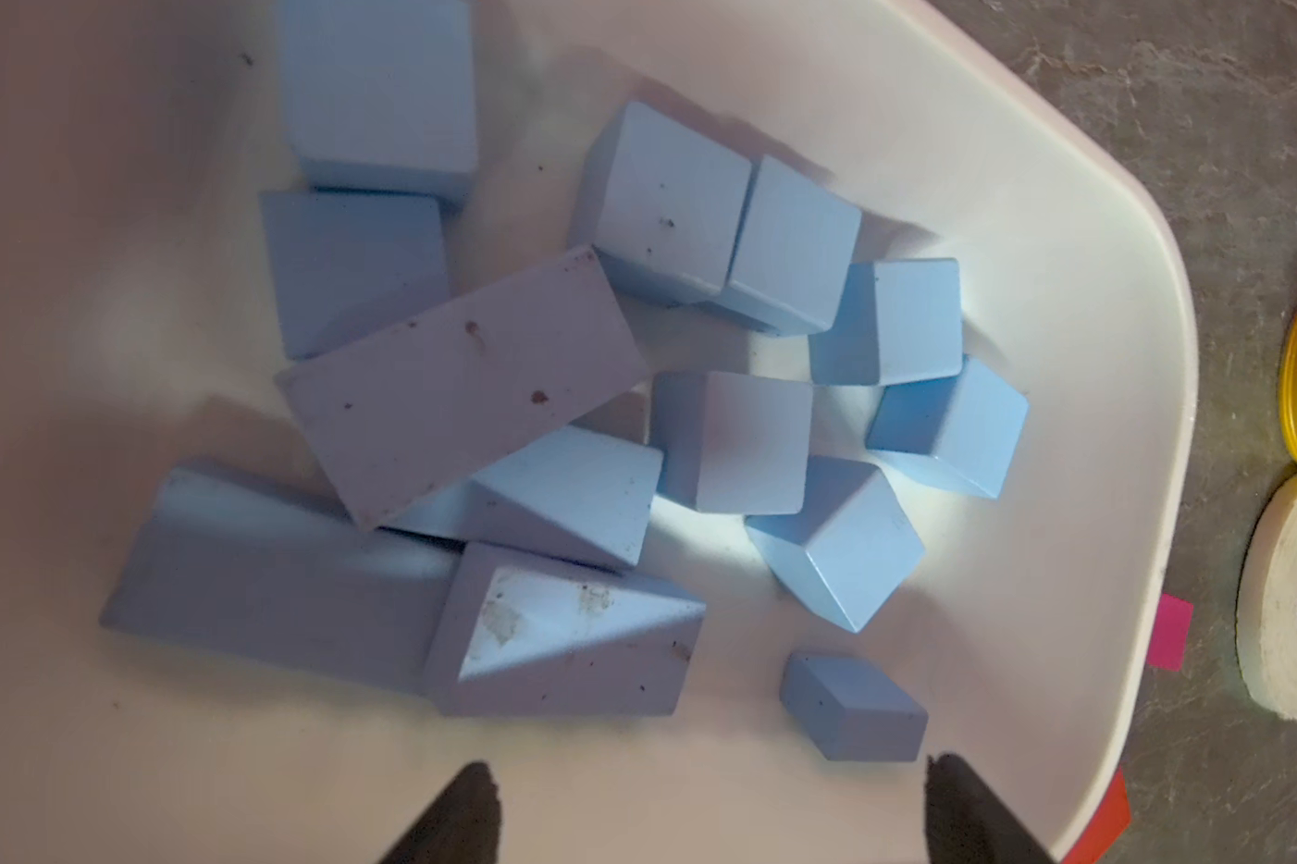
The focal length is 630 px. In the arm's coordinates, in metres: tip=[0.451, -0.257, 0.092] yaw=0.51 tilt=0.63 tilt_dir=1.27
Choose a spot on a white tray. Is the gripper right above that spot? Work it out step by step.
White tray: pixel (1167, 424)
Spot straight below the gripper: (608, 666)
Offset right in the image: about 0.140 m
Offset up in the image: about 0.050 m
Image right, in the arm's axes = (cos(yaw), sin(yaw)) = (cos(0.51), sin(0.51)) = (0.873, 0.488)
Image up, in the arm's axes = (-sin(yaw), cos(yaw)) = (-0.488, 0.873)
Move = offset right * image right + offset up * image up = 0.140 * (0.873, 0.488) + 0.050 * (-0.488, 0.873) = (0.098, 0.112) m
Goal = tip + move = (0.451, -0.257) + (0.098, 0.112) = (0.549, -0.145) m
Distance to move = sqrt(0.098^2 + 0.112^2) = 0.149 m
Lined up (within 0.02 m)? 0.149 >= 0.02, so no
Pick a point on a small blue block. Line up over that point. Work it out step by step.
Small blue block: pixel (854, 707)
Spot straight below the gripper: (608, 666)
Offset right in the image: about 0.065 m
Offset up in the image: about -0.019 m
Image right, in the arm's axes = (cos(yaw), sin(yaw)) = (cos(0.51), sin(0.51)) = (0.873, 0.488)
Image up, in the arm's axes = (-sin(yaw), cos(yaw)) = (-0.488, 0.873)
Move = offset right * image right + offset up * image up = 0.065 * (0.873, 0.488) + (-0.019) * (-0.488, 0.873) = (0.066, 0.015) m
Goal = tip + move = (0.451, -0.257) + (0.066, 0.015) = (0.517, -0.242) m
Distance to move = sqrt(0.066^2 + 0.015^2) = 0.068 m
Already lined up (within 0.02 m)? 0.068 >= 0.02, so no
